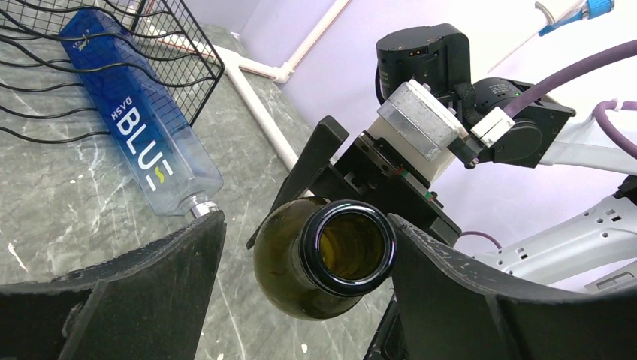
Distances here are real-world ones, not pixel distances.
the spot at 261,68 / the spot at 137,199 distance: 48.4cm
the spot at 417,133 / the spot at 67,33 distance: 43.4cm
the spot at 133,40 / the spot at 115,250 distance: 27.2cm
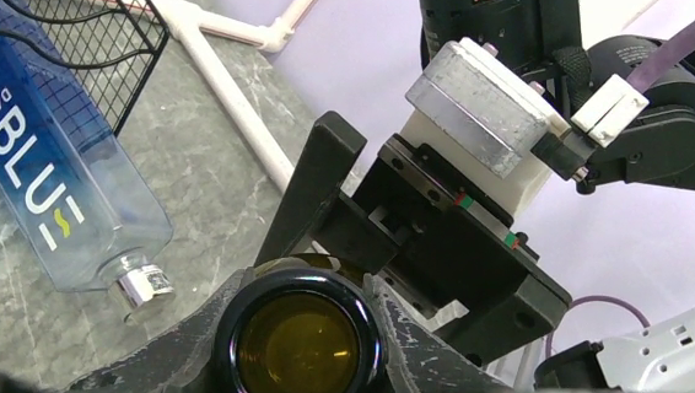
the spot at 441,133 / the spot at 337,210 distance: 6.4cm
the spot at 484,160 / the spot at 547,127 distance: 2.1cm
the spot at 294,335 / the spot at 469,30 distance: 19.4cm
